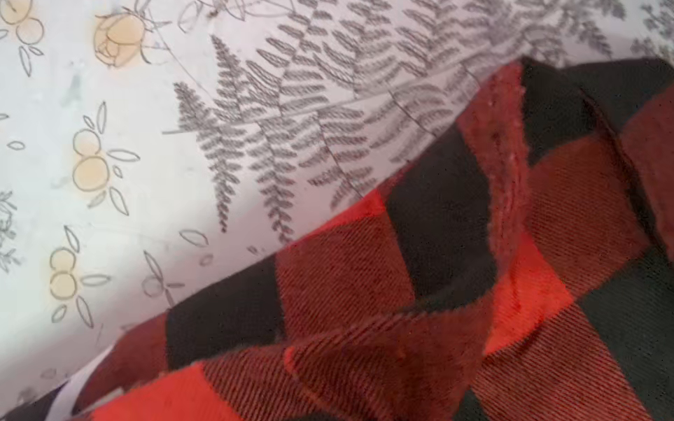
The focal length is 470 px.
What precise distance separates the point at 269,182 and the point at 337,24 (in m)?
0.054

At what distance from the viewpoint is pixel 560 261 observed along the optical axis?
0.136 metres

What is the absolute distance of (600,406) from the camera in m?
0.133

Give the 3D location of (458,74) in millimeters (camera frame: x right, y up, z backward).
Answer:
(40, 42, -148)

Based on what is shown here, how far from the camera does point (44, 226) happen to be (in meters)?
0.175

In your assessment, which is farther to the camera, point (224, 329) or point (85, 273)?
point (85, 273)

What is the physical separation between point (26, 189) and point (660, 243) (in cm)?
20.8

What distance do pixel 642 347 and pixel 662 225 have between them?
34 millimetres

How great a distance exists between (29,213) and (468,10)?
0.162 meters

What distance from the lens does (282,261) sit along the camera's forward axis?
152 mm

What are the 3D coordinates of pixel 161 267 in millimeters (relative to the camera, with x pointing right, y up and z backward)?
(-58, -17, -169)

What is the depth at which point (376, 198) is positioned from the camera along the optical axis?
0.149 metres

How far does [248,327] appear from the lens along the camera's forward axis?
0.495ft

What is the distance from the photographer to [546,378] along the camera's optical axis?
13.6cm

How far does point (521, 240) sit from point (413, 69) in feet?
0.202

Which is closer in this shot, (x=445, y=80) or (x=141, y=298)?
(x=445, y=80)

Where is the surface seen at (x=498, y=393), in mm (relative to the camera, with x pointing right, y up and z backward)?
(49, -51, -140)

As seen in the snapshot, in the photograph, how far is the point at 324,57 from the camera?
0.510 feet

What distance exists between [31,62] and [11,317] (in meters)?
0.083

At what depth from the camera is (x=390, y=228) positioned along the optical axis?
0.479ft

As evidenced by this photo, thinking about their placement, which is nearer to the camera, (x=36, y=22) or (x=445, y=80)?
(x=445, y=80)
